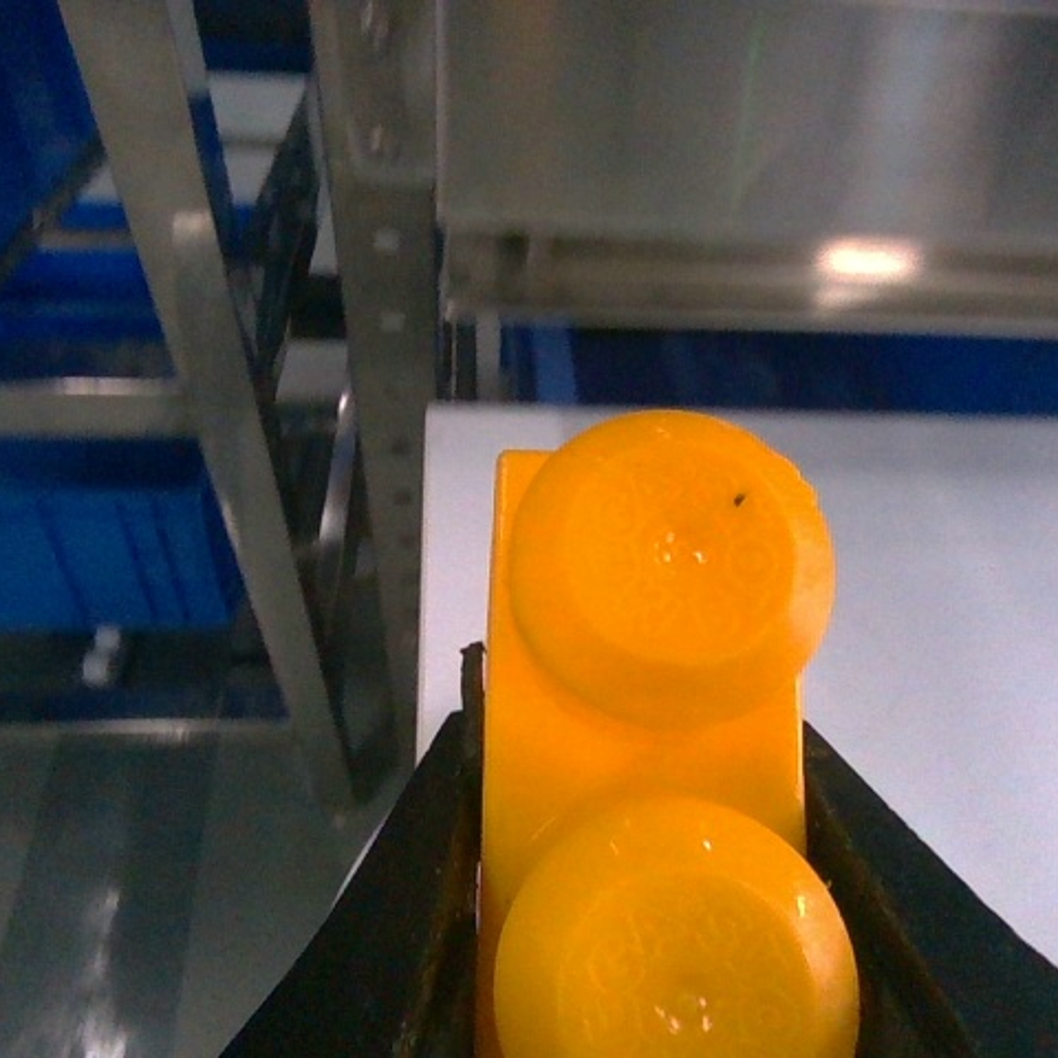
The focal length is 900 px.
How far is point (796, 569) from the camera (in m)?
0.07
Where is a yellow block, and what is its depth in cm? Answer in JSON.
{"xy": [664, 552], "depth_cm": 7.1}
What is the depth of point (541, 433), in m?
0.37
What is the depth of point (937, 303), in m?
0.30
